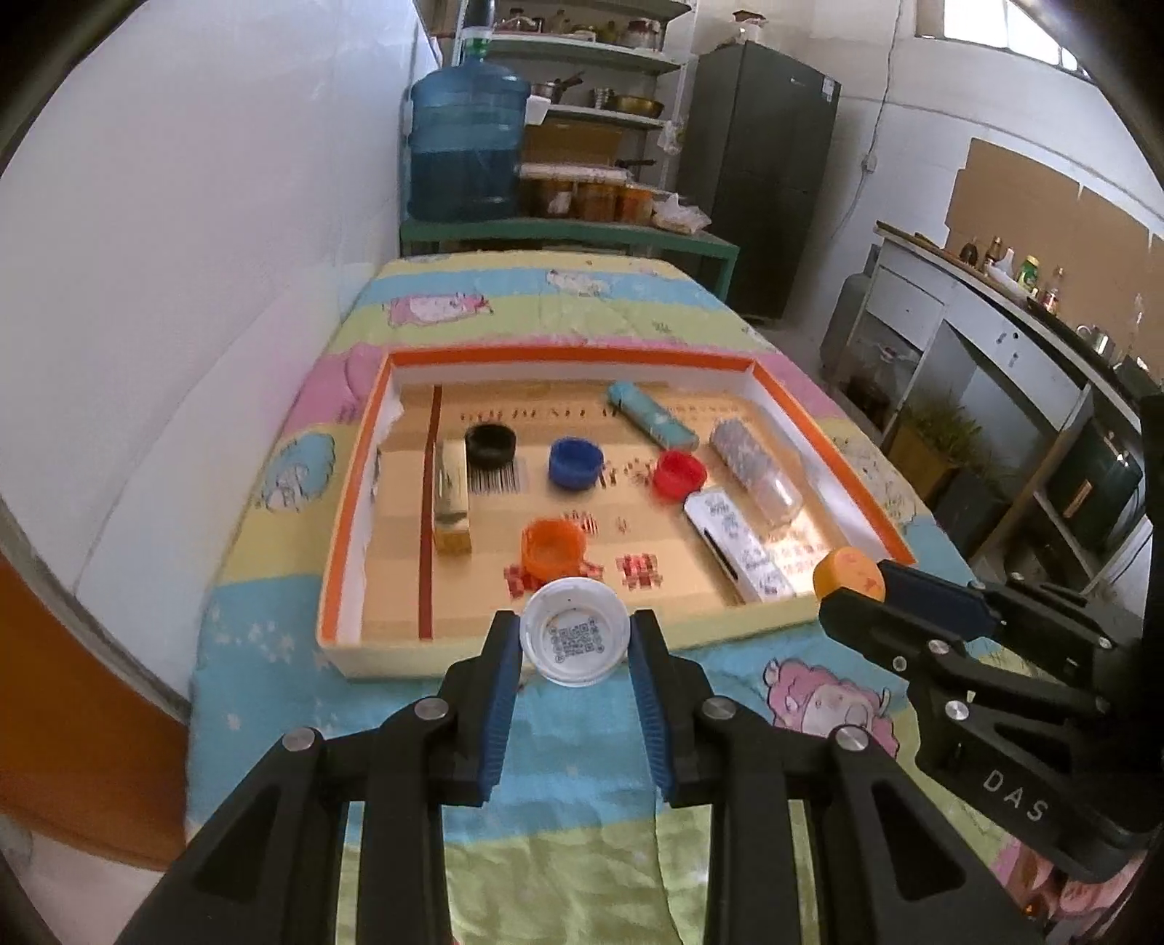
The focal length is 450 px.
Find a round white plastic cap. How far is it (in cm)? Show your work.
Pixel: (575, 632)
Opposite edges: (541, 588), (608, 674)
Apparent size = √((608 − 541)² + (674 − 588)²) = 109 px
Real size ≈ 3.1 cm
Distance from the camera = focal length × real size / apparent size = 450 × 3.1 / 109 = 12.8 cm
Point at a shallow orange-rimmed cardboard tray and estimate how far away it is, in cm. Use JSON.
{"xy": [350, 501], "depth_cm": 19.2}
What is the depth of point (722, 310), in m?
0.543
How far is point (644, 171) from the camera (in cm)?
165.9
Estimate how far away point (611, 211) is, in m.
0.897
